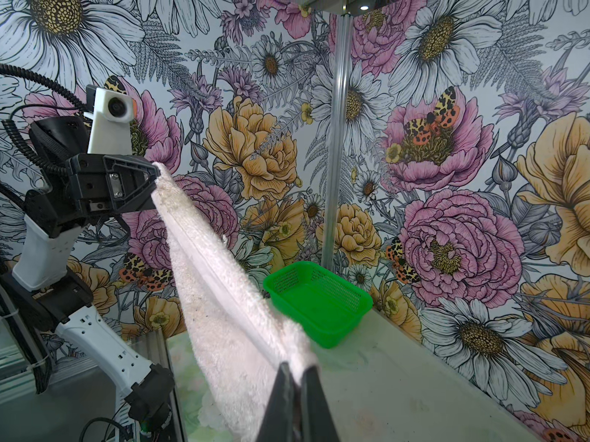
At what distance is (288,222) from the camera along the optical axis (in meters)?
1.008

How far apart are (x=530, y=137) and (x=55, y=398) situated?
1.284 meters

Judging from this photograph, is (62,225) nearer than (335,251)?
Yes

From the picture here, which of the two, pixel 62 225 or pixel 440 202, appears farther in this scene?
pixel 440 202

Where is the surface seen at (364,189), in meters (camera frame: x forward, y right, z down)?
(0.944, 0.266, -0.108)

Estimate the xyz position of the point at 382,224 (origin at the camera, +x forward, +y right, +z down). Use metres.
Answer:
(0.900, 0.322, 0.016)

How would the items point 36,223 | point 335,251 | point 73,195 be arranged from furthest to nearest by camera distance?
point 335,251
point 36,223
point 73,195

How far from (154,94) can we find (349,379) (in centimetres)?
89.8

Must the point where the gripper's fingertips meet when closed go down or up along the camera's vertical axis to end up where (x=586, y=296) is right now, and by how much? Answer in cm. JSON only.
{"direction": "down", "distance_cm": 8.8}

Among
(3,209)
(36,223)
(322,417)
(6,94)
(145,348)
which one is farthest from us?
(145,348)

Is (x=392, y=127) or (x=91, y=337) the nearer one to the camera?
(x=91, y=337)

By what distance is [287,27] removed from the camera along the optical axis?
788 millimetres

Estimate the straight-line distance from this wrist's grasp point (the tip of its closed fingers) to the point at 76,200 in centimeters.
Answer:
33.2

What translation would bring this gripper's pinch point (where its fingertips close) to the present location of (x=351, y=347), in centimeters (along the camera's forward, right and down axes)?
(69.5, 18.7, 33.4)

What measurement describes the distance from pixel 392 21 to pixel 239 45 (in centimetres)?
45.3

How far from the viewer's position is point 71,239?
414 millimetres

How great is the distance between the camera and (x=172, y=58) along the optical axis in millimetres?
662

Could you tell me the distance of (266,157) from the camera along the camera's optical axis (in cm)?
87.1

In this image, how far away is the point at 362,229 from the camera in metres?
0.992

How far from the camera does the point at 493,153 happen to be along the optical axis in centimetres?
59.2

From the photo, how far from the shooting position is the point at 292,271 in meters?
1.039

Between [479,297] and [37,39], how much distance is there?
1.176 meters

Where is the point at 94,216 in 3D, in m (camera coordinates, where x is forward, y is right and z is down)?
(0.305, -0.245, -0.005)

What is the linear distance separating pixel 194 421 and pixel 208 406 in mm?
43

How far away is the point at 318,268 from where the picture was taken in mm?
1048

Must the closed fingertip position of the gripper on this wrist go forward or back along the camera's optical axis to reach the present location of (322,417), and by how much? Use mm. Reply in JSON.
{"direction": "back", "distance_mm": 29}

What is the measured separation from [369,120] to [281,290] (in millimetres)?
685
